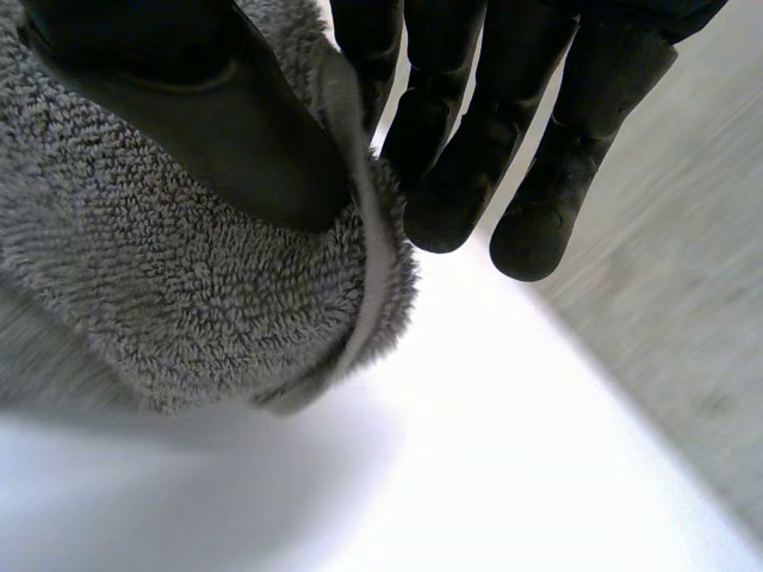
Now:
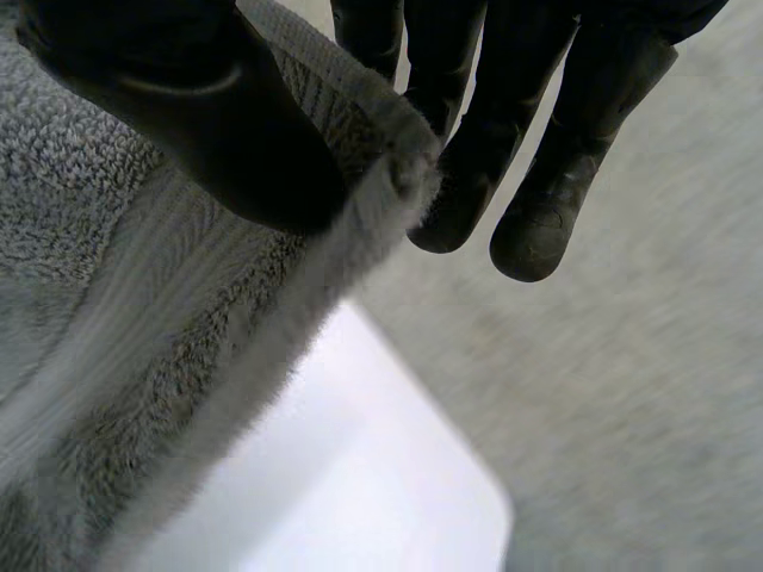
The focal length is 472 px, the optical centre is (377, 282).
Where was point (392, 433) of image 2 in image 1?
out of view
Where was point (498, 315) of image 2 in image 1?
out of view
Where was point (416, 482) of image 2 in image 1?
out of view
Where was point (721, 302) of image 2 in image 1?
out of view
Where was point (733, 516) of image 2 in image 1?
out of view
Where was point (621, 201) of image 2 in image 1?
out of view
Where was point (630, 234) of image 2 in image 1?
out of view
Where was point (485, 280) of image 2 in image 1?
out of view
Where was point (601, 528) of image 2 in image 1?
out of view
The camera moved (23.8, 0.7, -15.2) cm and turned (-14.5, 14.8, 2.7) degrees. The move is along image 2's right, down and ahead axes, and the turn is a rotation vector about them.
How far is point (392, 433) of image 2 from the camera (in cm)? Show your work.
Same point in image 1: out of view, so can't triangulate
Estimated depth ≈ 65.8 cm
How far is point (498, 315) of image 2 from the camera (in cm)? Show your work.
Same point in image 1: out of view, so can't triangulate
Estimated depth ≈ 69.9 cm
